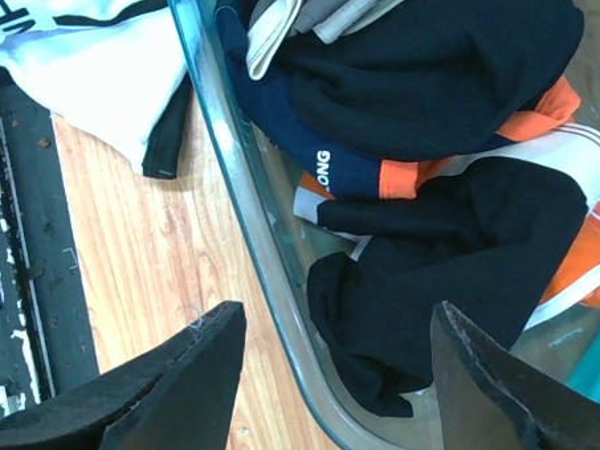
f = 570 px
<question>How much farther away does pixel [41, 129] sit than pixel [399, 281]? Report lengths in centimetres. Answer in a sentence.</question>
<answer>Along the optical axis, pixel [41, 129] is offset behind pixel [399, 281] by 11.3 cm.</answer>
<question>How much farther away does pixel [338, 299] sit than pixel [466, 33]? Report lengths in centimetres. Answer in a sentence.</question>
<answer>Along the optical axis, pixel [338, 299] is offset behind pixel [466, 33] by 4.6 cm.</answer>
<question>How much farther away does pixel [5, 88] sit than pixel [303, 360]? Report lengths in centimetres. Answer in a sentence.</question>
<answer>Along the optical axis, pixel [5, 88] is offset behind pixel [303, 360] by 10.5 cm.</answer>
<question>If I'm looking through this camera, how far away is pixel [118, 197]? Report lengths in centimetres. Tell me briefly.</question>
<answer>The picture puts pixel [118, 197] at a depth of 36.7 cm.</answer>
